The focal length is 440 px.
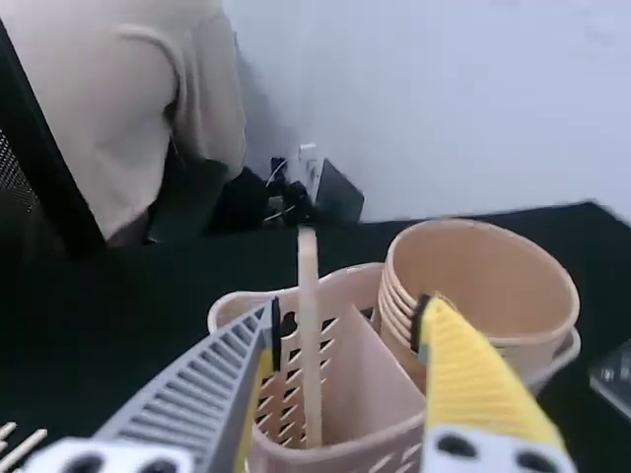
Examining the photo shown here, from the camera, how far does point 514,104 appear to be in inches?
26.97

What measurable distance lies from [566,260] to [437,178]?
38.4 centimetres

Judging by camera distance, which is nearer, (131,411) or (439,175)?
(131,411)

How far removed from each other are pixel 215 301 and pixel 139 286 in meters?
0.066

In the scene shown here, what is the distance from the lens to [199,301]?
1.247ft

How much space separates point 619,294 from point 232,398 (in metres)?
0.509

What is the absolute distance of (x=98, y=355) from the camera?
331mm

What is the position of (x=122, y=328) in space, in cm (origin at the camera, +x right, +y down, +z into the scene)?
(-14.9, 6.9, 35.1)

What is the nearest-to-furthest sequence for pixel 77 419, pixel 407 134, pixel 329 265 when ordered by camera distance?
pixel 77 419, pixel 329 265, pixel 407 134

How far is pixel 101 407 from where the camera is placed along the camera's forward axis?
11.98 inches

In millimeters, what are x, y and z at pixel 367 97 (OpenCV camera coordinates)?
(121, -318, 987)

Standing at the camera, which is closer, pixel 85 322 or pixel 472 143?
pixel 85 322

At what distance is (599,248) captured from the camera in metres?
0.527

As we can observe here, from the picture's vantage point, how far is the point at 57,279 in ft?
1.232

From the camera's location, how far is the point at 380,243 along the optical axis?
47.0 centimetres

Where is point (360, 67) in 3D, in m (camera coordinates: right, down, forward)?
(0.105, -0.383, 0.988)

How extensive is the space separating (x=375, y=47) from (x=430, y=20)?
156 mm

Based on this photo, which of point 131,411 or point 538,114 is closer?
point 131,411

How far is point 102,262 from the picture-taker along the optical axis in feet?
1.299

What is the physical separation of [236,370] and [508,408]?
0.188 ft

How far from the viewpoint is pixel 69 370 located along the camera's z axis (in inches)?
12.60

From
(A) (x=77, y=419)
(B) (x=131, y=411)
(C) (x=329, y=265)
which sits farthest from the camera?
(C) (x=329, y=265)

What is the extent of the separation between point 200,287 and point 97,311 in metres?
0.083
